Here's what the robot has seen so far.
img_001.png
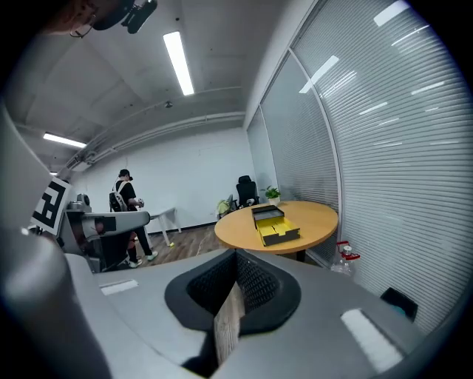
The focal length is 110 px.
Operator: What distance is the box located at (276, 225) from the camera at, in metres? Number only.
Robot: 0.7
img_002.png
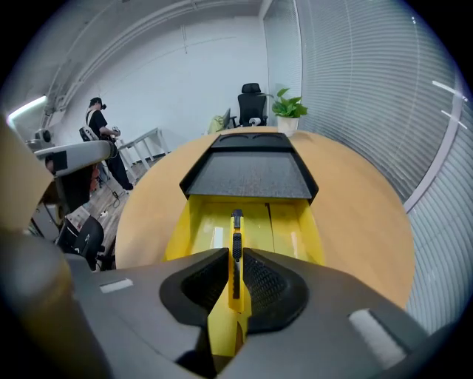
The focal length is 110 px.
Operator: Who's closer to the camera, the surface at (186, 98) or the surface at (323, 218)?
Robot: surface at (323, 218)
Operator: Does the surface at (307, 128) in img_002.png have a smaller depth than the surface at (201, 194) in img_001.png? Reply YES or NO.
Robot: YES
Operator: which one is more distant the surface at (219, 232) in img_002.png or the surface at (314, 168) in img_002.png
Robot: surface at (314, 168) in img_002.png
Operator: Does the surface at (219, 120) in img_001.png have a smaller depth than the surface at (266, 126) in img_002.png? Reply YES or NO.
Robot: NO
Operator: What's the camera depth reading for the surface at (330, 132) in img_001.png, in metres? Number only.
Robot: 0.7
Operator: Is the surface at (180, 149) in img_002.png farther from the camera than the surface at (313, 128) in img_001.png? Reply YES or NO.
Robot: NO
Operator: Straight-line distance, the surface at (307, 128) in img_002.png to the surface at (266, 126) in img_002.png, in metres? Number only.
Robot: 0.5
